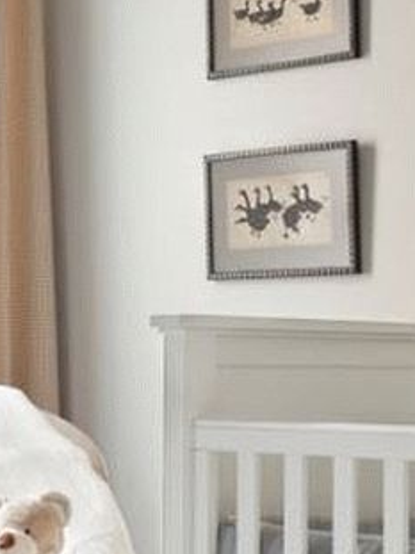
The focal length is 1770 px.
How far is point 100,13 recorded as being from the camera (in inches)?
156

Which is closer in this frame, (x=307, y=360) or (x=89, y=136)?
(x=307, y=360)

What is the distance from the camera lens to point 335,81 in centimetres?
348

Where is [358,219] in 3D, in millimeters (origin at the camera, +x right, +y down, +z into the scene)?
(289, -108, 3420)

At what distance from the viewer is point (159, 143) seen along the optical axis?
3.82m

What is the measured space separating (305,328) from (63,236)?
1496mm

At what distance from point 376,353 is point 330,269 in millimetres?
644

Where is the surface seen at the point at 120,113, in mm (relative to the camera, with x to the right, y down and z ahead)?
(-192, -360, 3915)

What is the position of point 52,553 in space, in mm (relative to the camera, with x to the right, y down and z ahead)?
(-254, 453, 2885)

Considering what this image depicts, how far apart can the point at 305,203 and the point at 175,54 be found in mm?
515

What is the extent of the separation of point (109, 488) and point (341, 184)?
759 mm

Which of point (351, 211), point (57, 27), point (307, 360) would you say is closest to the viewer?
point (307, 360)

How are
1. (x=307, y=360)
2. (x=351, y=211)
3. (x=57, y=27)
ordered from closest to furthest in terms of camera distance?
(x=307, y=360) < (x=351, y=211) < (x=57, y=27)

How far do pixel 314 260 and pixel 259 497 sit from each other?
1.15 m

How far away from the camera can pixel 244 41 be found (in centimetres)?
364

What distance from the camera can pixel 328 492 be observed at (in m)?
2.67

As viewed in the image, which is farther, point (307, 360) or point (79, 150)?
point (79, 150)

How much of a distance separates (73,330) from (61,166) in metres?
0.38

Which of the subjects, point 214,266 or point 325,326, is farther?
point 214,266

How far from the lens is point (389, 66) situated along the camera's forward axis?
3401mm

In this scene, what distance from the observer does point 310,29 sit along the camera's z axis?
3.51 meters

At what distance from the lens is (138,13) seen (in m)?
3.88

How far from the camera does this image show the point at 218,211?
367 cm
